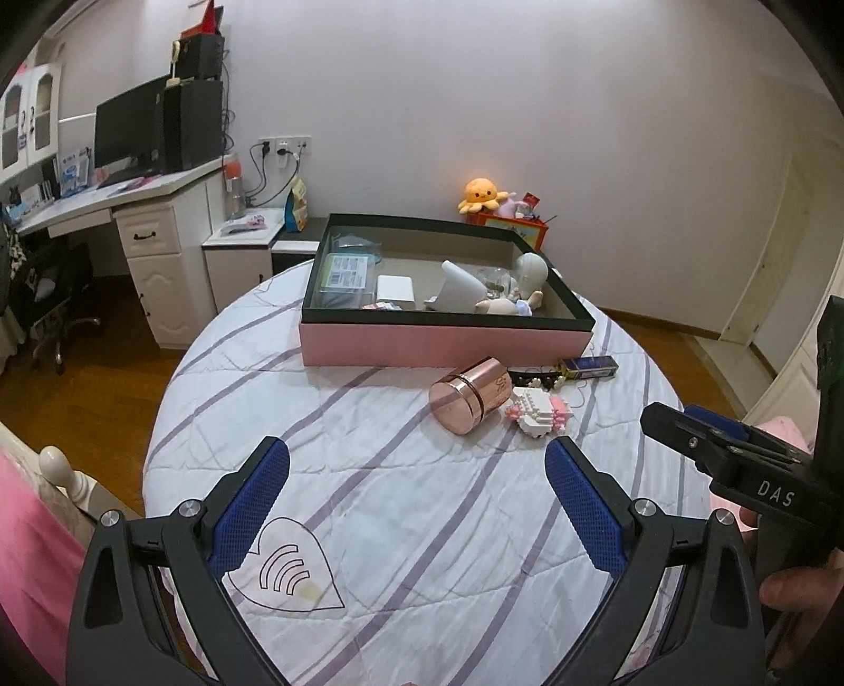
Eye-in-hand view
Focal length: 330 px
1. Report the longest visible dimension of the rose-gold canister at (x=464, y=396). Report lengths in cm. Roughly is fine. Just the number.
7
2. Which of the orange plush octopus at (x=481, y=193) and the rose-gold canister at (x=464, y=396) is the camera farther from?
orange plush octopus
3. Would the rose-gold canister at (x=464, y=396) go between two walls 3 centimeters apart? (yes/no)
no
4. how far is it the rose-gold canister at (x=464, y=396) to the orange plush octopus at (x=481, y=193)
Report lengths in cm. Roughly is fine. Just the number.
121
